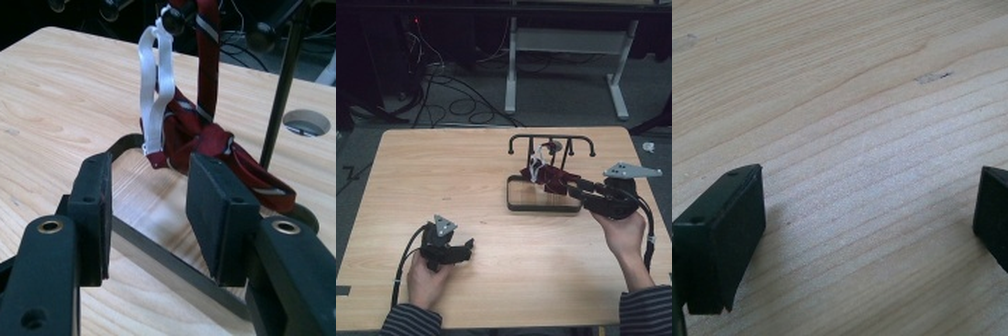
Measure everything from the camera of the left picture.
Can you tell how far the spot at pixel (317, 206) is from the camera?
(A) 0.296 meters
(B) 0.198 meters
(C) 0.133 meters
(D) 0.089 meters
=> A
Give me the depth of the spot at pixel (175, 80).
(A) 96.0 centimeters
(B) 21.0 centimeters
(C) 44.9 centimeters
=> C
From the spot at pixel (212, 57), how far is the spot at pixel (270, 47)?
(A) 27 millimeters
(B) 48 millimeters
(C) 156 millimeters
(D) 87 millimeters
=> B
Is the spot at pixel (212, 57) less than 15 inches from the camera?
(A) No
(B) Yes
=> B
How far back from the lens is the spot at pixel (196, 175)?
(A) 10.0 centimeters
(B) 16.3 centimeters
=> A
